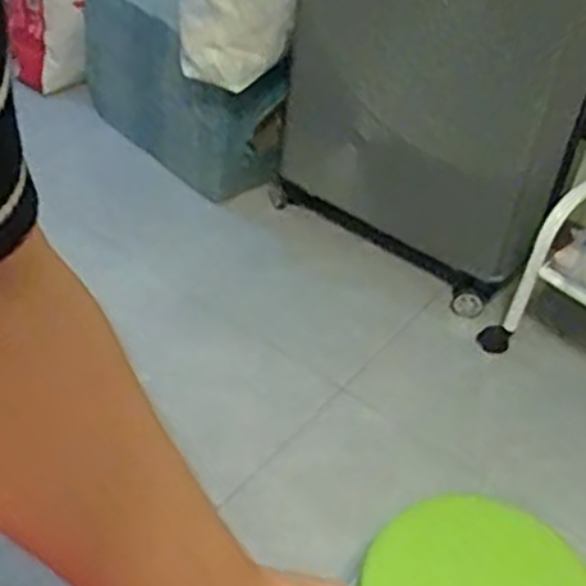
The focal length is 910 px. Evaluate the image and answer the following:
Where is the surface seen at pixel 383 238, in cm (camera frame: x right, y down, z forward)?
(16.3, -9.9, 165.0)

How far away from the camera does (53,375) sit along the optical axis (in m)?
0.378

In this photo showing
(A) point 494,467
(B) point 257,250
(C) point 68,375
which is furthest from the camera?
(B) point 257,250

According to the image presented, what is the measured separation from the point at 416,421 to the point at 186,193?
66.6 cm

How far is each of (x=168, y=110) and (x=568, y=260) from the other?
2.931 feet

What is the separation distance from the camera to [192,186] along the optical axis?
182.0 cm

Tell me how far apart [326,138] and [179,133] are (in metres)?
0.334

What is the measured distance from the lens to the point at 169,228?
68.88 inches

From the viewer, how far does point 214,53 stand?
150.9cm

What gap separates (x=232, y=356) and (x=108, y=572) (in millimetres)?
1171

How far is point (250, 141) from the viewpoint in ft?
5.717

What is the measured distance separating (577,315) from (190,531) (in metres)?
1.255

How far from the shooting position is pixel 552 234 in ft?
4.678

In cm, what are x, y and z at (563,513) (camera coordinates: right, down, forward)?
(37.4, 30.5, 127.3)

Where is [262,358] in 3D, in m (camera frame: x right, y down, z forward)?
(-0.051, 0.111, 1.547)

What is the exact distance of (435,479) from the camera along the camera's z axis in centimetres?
135.4

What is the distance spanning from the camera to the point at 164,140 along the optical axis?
6.105 feet

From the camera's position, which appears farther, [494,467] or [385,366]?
[385,366]

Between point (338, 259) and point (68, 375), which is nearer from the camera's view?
point (68, 375)

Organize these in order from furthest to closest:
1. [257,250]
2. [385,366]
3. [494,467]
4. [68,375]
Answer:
[257,250] > [385,366] > [494,467] > [68,375]

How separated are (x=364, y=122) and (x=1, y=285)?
1301mm

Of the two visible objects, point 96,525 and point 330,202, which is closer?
point 96,525

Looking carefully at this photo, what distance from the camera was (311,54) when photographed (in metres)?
1.611
